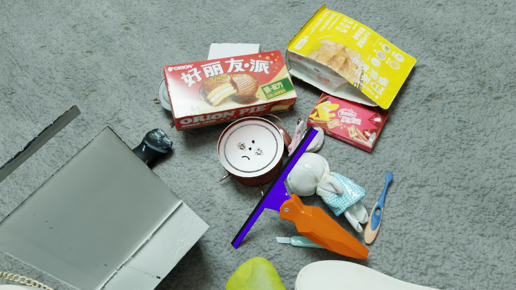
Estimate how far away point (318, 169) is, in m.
0.584
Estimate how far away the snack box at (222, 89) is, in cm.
71.7
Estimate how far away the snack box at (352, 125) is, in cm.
71.3
